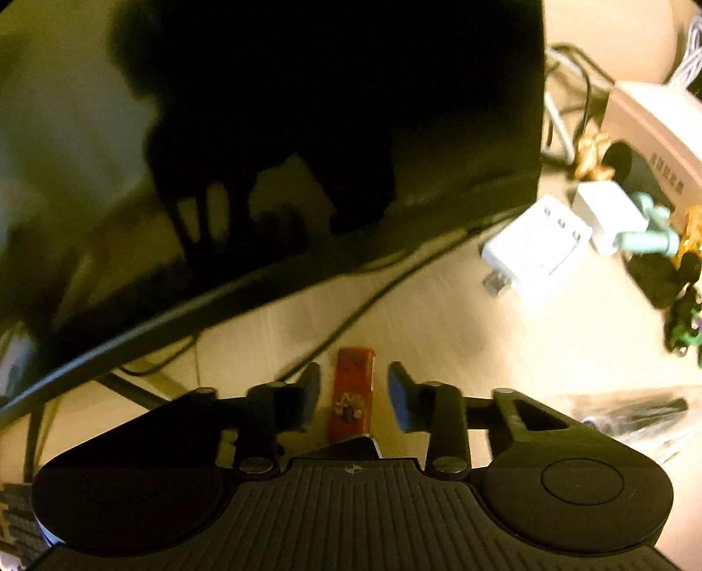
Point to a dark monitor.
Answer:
(307, 132)

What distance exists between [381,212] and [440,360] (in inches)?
4.52

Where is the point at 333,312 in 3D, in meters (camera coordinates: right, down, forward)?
(-0.012, 0.015, 0.221)

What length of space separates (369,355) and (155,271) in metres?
0.130

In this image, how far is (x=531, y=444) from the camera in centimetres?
6.0

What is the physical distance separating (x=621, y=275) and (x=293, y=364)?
25.0 cm

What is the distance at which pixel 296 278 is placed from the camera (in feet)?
0.399

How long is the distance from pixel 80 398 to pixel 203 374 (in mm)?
161

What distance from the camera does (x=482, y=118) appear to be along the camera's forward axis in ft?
0.293

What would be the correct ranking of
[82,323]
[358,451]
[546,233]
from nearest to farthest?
[82,323] < [358,451] < [546,233]

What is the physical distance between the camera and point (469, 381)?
0.592ft

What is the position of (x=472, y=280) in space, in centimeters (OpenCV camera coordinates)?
(8.3, -0.7, 21.2)

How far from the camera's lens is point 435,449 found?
0.065m

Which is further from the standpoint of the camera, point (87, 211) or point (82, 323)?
point (82, 323)

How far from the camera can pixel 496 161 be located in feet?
0.343

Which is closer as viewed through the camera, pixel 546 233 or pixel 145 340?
pixel 145 340

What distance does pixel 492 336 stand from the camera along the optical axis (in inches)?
7.49

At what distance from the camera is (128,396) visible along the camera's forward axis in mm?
198
